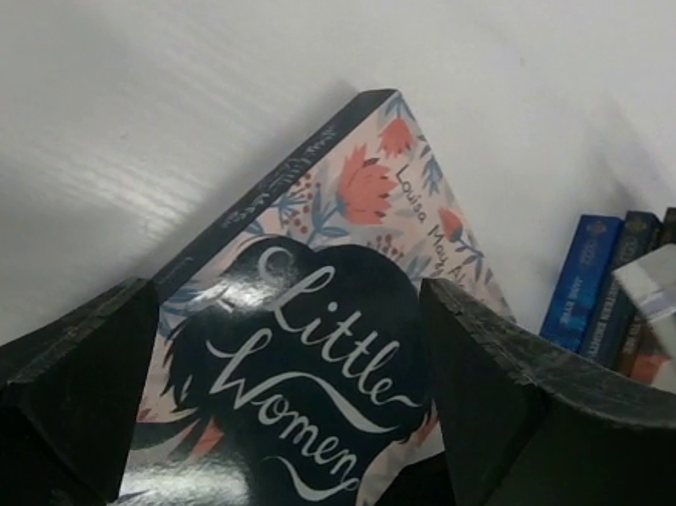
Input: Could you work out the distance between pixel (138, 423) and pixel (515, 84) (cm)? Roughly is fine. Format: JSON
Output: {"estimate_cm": 24}
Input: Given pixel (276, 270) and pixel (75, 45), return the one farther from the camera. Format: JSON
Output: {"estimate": "pixel (276, 270)"}
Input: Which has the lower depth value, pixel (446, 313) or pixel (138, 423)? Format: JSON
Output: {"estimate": "pixel (446, 313)"}
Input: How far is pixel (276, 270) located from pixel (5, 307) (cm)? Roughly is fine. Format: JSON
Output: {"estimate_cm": 8}
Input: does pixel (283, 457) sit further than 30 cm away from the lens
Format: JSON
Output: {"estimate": false}
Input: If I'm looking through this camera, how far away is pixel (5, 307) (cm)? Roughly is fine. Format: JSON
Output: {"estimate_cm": 17}
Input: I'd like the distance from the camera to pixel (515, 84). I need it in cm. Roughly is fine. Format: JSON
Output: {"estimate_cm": 31}
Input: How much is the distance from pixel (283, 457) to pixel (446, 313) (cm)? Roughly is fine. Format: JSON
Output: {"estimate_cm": 12}
